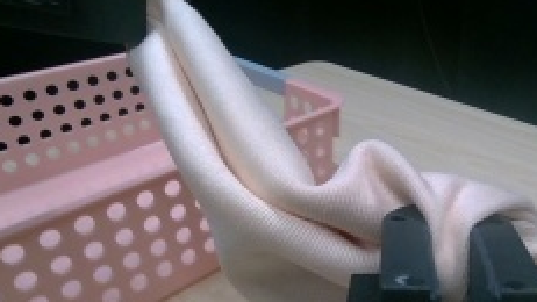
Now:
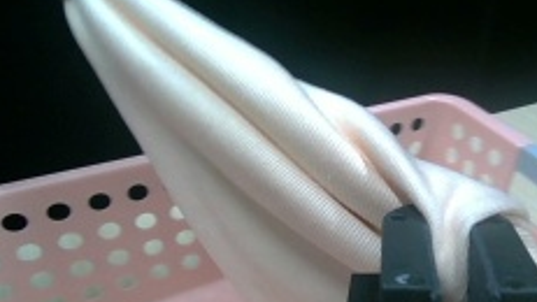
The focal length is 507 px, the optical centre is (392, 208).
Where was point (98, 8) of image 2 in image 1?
moved
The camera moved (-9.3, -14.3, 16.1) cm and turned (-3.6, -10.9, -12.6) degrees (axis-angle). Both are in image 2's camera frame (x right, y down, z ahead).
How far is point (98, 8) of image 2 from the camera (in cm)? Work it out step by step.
Match in image 1: it moved, so can't triangulate
Estimated depth: about 16.0 cm
